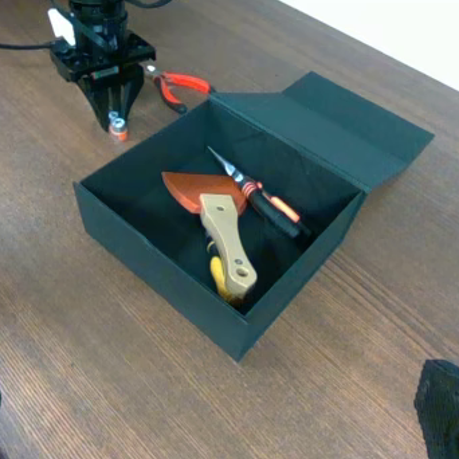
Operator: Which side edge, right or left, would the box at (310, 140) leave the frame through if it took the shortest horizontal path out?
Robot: Right.
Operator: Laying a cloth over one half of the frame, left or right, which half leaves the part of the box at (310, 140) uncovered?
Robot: Left.
